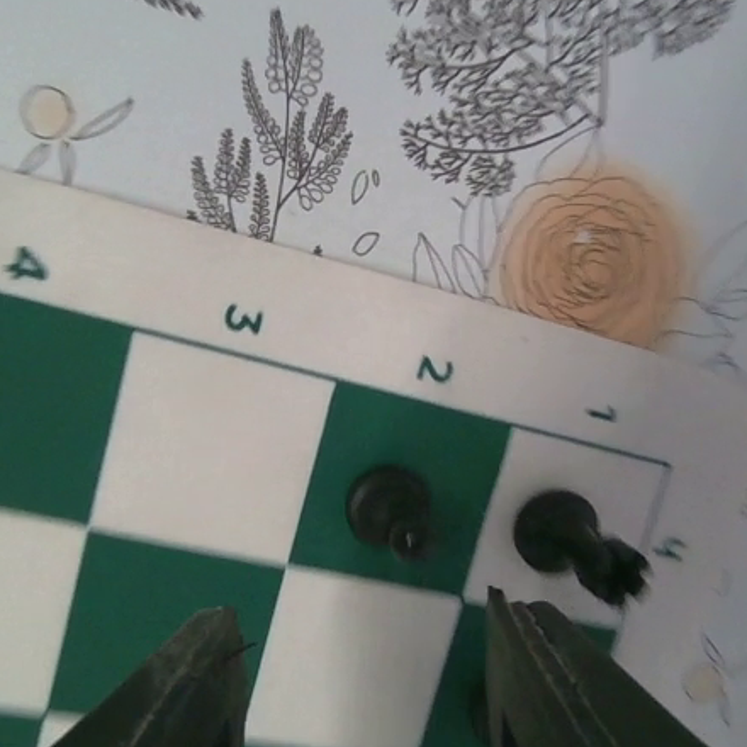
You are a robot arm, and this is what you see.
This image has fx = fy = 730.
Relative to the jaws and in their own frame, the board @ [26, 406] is 6.2 cm to the left, 1.5 cm up and 3.9 cm forward.
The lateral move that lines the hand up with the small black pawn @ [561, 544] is 3.4 cm to the right.
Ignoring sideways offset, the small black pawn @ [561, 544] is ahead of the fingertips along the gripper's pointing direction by 4.1 cm.
